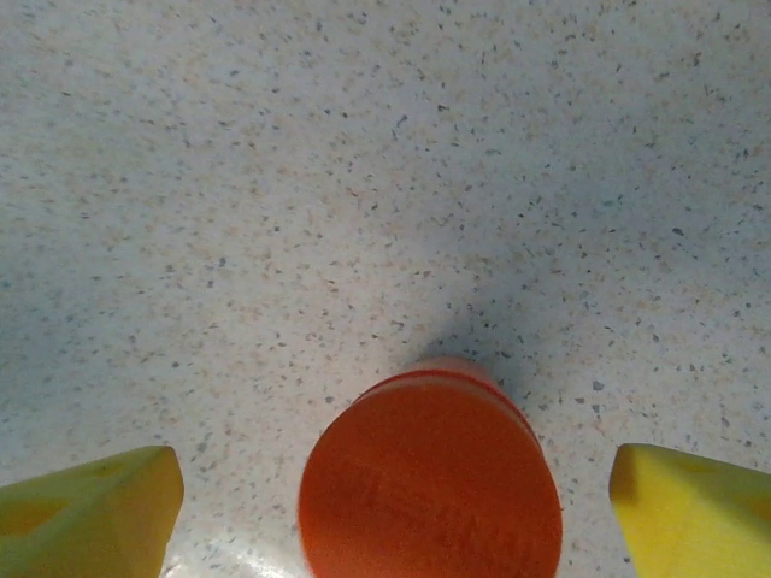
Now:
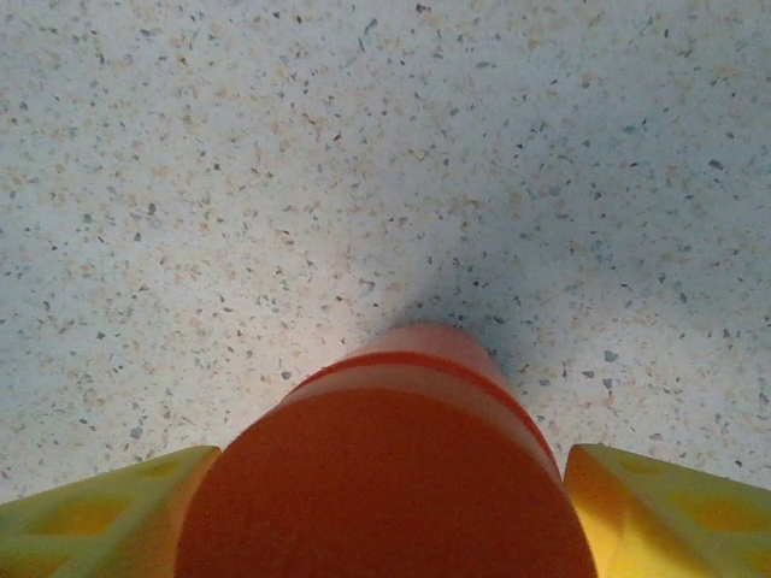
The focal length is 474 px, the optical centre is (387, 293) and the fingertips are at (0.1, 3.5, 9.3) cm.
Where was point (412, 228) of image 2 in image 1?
[434, 279]
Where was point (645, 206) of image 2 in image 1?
[622, 264]
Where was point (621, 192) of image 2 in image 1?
[602, 252]
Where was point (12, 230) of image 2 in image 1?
[108, 277]
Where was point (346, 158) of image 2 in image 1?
[381, 223]
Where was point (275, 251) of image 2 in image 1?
[322, 297]
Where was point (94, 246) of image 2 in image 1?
[174, 291]
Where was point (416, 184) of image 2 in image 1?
[437, 245]
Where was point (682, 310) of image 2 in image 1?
[655, 348]
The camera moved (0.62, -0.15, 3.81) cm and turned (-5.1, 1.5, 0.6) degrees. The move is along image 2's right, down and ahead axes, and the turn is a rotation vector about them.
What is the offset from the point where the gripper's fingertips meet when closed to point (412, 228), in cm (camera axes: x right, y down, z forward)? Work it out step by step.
Match in image 1: (434, 279)
Lens distortion: small
Corrected for the turn = (434, 279) rotated by (5.1, -1.5, -0.6) degrees = (421, 236)
Shift in x = 421 - 412 = 9 px, too small to triangulate
Depth: about 16.2 cm
Right of the camera = (x - centre x) * depth / focal length = (412 - 387) * 16.2 / 474 = 0.9 cm
Down from the camera = (y - centre y) * depth / focal length = (228 - 293) * 16.2 / 474 = -2.2 cm
Offset = (right, down, depth) - fingertips = (0.9, -2.2, 16.2) - (0.1, 3.5, 9.3) = (0.8, -5.7, 6.9) cm
Would closing now pinch that exact spot? no
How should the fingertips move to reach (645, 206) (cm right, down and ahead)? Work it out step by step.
Match in image 1: (622, 264)
Lens distortion: small
Corrected for the turn = (622, 264) rotated by (5.1, -1.5, -0.6) degrees = (608, 220)
Shift in x = 608 - 645 = -37 px
Pixels from centre = 608 - 387 = 221 px
Depth = (focal length * move right - pixels from centre * move ahead) / shift = (474 * 0.62 - 221 * 3.81) / (-37) = (293.88 - 842.01) / (-37) = -548.13 / (-37) = 14.8 cm
Right of the camera: about 8.2 cm
Down from the camera: about -2.8 cm
Offset = (right, down, depth) - fingertips = (8.2, -2.8, 14.8) - (0.1, 3.5, 9.3) = (8.1, -6.3, 5.5) cm
Would closing now pinch that exact spot? no
